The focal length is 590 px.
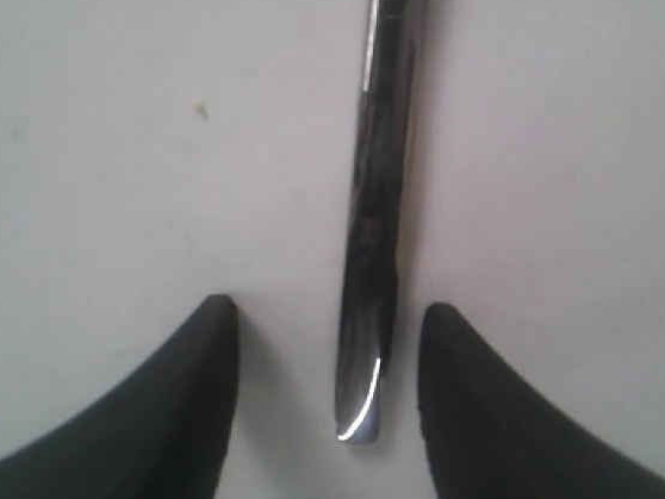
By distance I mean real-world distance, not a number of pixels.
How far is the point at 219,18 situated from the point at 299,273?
0.052 meters

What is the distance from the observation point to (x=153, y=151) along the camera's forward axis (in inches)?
4.53

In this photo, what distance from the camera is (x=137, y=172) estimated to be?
0.117 meters

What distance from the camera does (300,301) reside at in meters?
0.126

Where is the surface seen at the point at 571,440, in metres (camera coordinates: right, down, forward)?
(0.030, 0.024, 0.074)

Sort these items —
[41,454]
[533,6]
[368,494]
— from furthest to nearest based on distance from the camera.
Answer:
[368,494]
[533,6]
[41,454]

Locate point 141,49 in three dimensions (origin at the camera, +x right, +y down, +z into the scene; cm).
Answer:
(-3.6, -3.7, 10.8)

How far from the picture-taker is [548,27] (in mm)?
107

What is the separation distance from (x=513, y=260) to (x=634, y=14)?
0.167 ft

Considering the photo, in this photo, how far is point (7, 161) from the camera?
0.380ft

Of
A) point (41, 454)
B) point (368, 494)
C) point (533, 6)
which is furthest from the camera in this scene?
point (368, 494)

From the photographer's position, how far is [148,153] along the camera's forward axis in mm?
115

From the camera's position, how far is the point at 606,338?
129 mm

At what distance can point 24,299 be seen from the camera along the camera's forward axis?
0.415 feet

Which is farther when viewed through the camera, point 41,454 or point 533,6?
point 533,6

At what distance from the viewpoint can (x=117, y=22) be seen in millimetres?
107

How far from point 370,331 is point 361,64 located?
0.053 metres

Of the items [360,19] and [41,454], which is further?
[360,19]

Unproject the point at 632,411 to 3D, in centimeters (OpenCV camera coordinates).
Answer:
(6.8, 3.7, 13.6)

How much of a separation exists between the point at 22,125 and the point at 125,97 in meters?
0.021

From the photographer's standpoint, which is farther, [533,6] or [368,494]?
[368,494]

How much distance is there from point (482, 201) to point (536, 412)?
0.049 meters
